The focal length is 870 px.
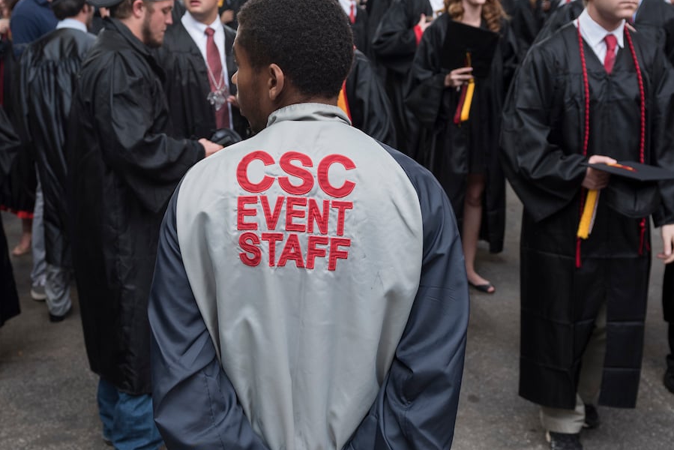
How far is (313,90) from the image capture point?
1709 millimetres

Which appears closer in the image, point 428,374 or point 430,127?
point 428,374

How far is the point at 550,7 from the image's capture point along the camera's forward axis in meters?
12.5

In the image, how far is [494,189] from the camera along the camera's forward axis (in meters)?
5.98

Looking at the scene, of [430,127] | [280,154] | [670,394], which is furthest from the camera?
[430,127]

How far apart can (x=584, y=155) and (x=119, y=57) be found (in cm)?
187

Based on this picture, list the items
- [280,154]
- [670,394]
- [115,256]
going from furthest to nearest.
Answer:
[670,394], [115,256], [280,154]

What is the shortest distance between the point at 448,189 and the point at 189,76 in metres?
2.01

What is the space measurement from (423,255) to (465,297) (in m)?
0.12

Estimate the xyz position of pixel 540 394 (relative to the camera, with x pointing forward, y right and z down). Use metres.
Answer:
(3.75, 0.86, 0.72)

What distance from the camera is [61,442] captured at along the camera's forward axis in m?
3.90

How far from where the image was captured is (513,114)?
12.0ft

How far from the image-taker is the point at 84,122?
10.9 feet

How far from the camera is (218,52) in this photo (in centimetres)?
470

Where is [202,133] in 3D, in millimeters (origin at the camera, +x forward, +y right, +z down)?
(4475, -697, -472)

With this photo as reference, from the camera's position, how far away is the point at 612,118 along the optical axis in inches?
141

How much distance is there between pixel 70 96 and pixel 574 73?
9.21ft

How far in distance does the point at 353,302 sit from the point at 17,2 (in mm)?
6172

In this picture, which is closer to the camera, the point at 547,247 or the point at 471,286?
the point at 547,247

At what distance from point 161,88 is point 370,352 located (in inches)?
79.0

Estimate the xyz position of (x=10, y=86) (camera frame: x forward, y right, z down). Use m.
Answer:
(6.21, -2.37, -1.01)

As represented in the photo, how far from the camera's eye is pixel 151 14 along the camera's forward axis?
343cm

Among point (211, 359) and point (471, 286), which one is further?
point (471, 286)
